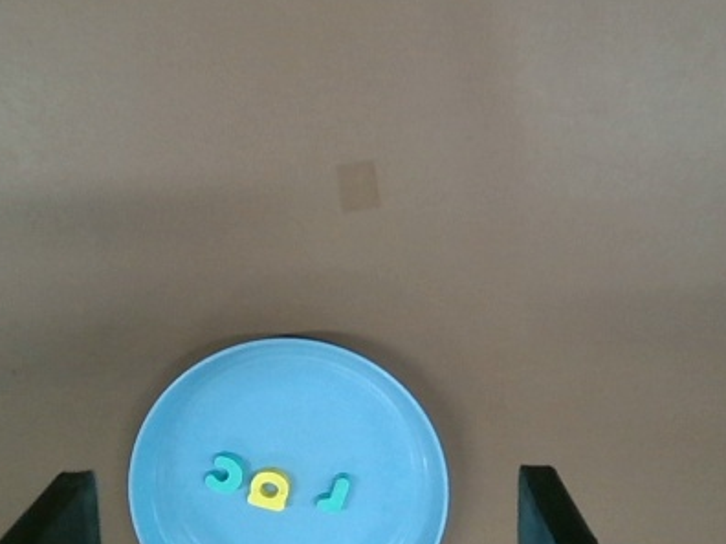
Taken left-right from the claw, the blue plate located at 288,489 is located 3 centimetres left.
The approach depth from the fingertips to the blue plate located at 288,489 is about 28 centimetres.
In the tool frame, the blue plate located at 288,489's up/down displacement from the approach line is 14 centimetres down.
